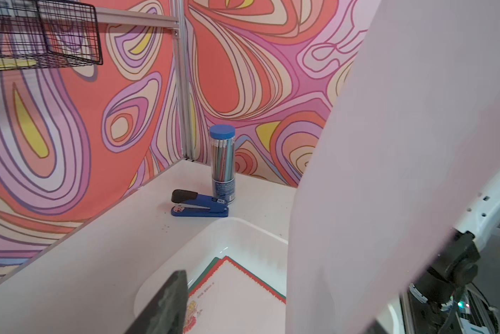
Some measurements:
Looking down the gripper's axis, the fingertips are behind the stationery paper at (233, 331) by 155 mm.
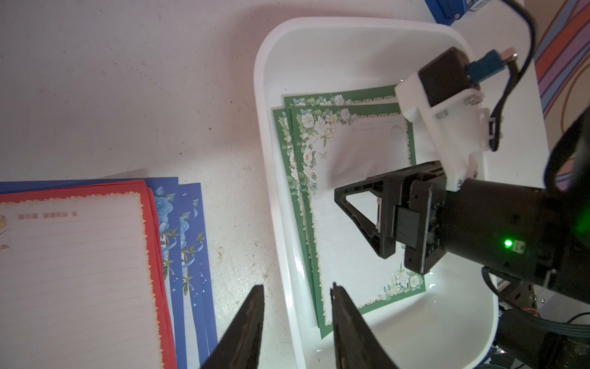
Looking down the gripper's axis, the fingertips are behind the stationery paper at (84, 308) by 53 mm.
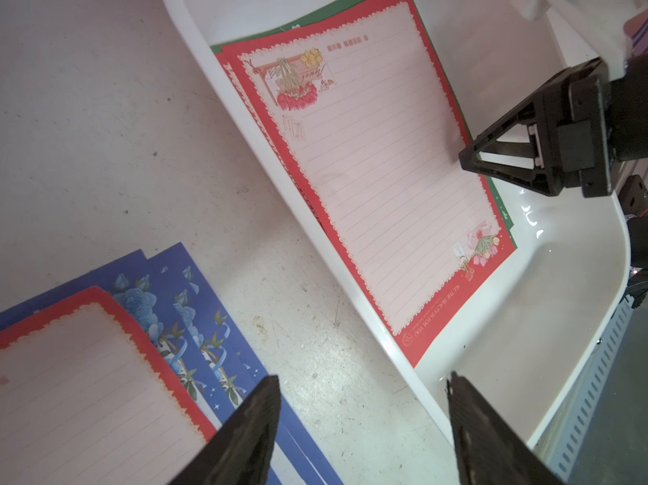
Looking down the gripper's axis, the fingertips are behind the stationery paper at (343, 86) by 180 mm.
